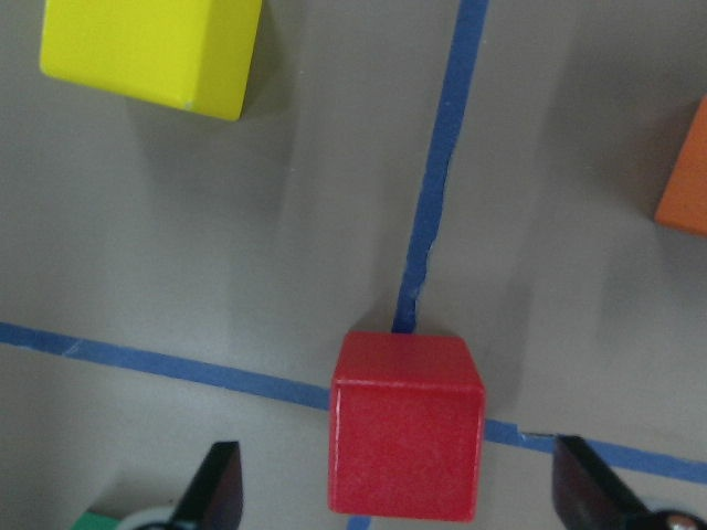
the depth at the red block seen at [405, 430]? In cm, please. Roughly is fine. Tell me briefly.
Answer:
I'd say 17 centimetres.
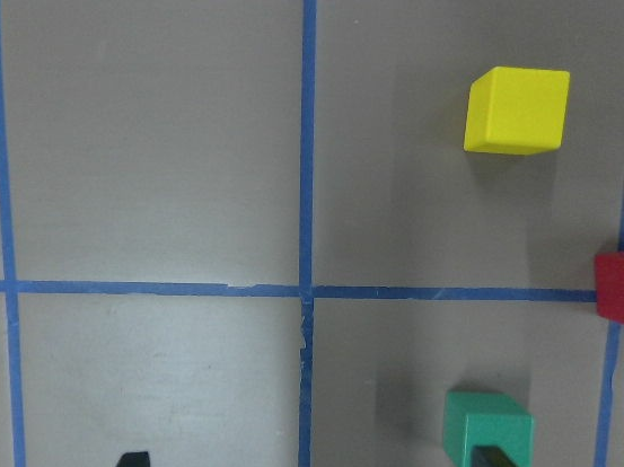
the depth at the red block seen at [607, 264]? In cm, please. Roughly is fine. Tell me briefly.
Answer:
I'd say 39 centimetres.
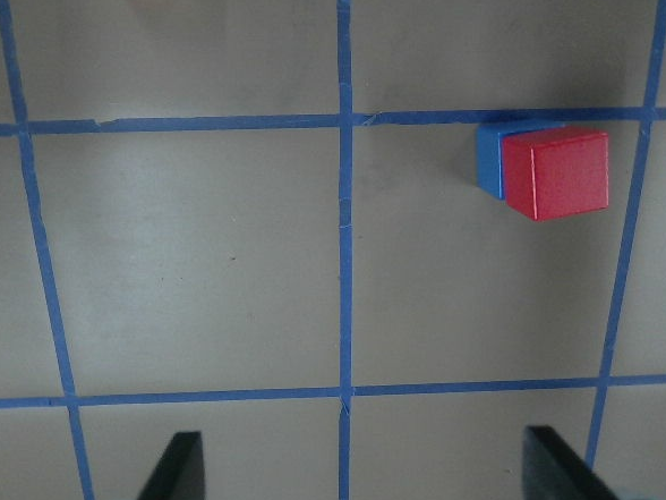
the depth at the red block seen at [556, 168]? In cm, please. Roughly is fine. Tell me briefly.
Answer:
I'd say 32 centimetres.
